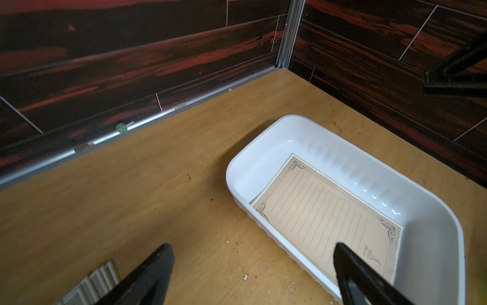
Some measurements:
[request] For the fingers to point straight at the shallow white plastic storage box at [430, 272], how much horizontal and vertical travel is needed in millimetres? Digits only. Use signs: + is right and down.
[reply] (272, 176)
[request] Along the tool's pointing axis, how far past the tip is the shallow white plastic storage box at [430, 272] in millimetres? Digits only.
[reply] 90
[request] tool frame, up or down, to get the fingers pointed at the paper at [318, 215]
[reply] down
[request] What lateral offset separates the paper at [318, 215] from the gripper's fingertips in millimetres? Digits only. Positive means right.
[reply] 132
